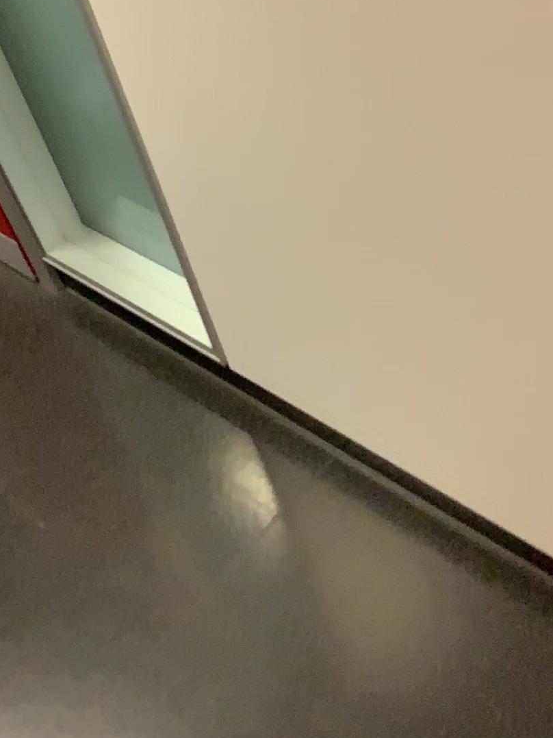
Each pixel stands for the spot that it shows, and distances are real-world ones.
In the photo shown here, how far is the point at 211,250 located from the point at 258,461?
355 millimetres

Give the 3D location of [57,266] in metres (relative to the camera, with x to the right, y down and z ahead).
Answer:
(-0.39, -0.18, 1.92)

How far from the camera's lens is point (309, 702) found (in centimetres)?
132

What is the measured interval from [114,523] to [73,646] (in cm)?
19

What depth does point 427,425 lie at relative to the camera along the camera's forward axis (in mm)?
1273

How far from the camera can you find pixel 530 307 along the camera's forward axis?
98 centimetres

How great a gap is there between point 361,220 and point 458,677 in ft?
1.88

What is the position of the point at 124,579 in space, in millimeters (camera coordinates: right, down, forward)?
(-206, 284, 1498)

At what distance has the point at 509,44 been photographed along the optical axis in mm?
773

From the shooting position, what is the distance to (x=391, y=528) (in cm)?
145

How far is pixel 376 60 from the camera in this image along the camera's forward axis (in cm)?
89

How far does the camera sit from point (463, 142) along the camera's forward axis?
2.90 feet

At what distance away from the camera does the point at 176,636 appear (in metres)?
1.42

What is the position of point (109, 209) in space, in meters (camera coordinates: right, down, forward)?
(-0.26, -0.25, 1.70)

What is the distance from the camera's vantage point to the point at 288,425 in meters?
1.59
